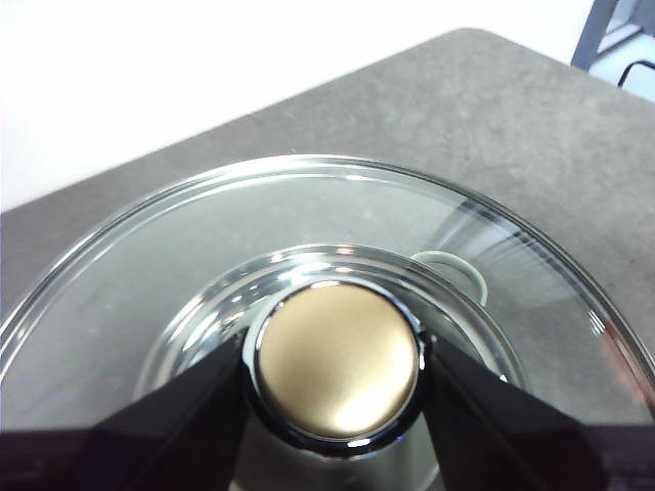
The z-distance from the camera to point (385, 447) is 9.7 cm.
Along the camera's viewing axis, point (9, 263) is 54.1 cm out.
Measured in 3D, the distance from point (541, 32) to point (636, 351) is 127.9 cm.
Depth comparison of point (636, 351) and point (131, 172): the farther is point (131, 172).
